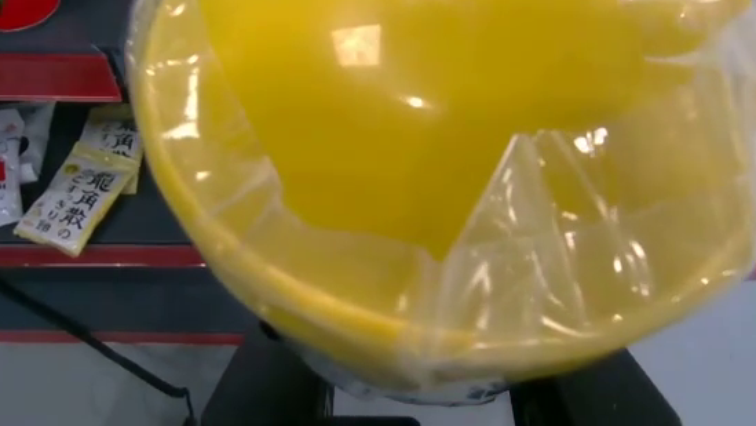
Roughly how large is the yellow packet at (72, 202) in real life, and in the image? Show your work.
Physical size ≈ 18.3 cm
Opposite edges: (45, 243), (106, 153)
Apparent size = √((106 − 45)² + (243 − 153)²) = 109 px
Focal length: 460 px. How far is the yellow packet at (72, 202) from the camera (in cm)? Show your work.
Distance = focal length × physical size ÷ apparent size = 460 × 18.3 ÷ 109 = 77.2 cm
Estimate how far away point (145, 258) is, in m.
0.772
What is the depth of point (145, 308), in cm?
111.6
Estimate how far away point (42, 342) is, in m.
1.152
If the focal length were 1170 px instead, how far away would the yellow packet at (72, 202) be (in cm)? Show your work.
Distance = focal length × physical size ÷ apparent size = 1170 × 18.3 ÷ 109 = 196.4 cm
